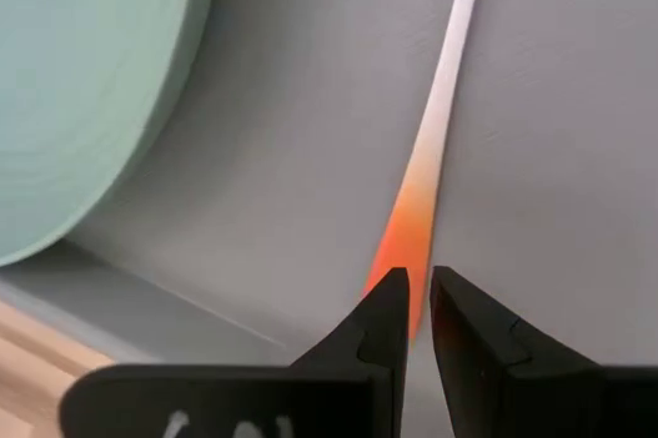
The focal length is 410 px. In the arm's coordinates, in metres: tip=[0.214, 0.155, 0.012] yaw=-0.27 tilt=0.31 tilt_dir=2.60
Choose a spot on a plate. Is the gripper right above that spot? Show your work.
Plate: at (85, 51)
Spot straight below the gripper: (435, 258)
Error right in the picture: about -0.121 m
Error up in the picture: about 0.065 m
Picture right, in the arm's axes = (cos(yaw), sin(yaw)) = (cos(-0.27), sin(-0.27)) = (0.964, -0.267)
Picture up, in the arm's axes = (-sin(yaw), cos(yaw)) = (0.267, 0.964)
Move = error right * picture right + error up * picture up = -0.121 * (0.964, -0.267) + 0.065 * (0.267, 0.964) = (-0.099, 0.095) m
Target = tip + move = (0.214, 0.155) + (-0.099, 0.095) = (0.115, 0.250) m
Length of the move = sqrt((-0.099)^2 + 0.095^2) = 0.137 m
Lined up (within 0.02 m)? 0.137 >= 0.02, so no
